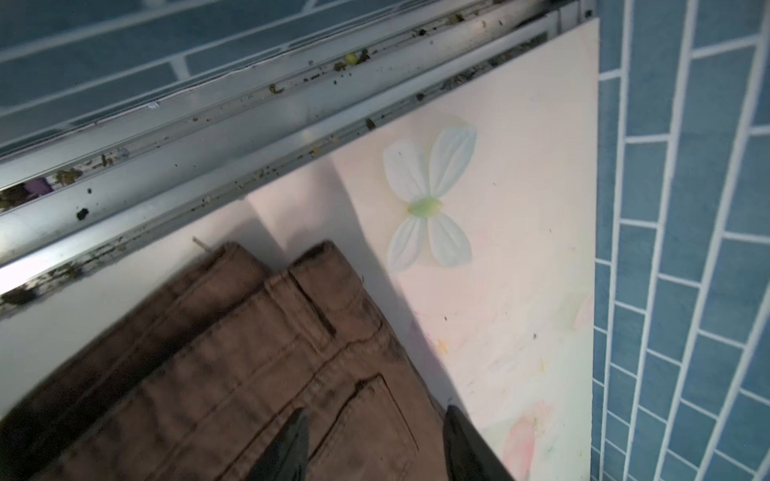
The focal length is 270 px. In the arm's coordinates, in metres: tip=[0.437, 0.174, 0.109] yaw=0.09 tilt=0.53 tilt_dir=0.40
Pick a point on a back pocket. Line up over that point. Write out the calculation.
Back pocket: pixel (366, 420)
Going straight down, the gripper lands at: (311, 321)
Error right in the image ≈ 0.034 m
Error up in the image ≈ -0.083 m
Image right, in the arm's axes = (cos(yaw), sin(yaw)) = (cos(0.09), sin(0.09)) = (0.996, 0.090)
Image up, in the arm's axes = (-sin(yaw), cos(yaw)) = (-0.090, 0.996)
Move = error right × image right + error up × image up = 0.034 × (0.996, 0.090) + (-0.083) × (-0.090, 0.996) = (0.041, -0.080) m
New position = tip + move = (0.437, 0.174) + (0.041, -0.080) = (0.478, 0.094) m
Distance to move = √(0.041² + (-0.080)²) = 0.090 m
Lined up already (within 0.02 m)? 0.090 ≥ 0.02, so no
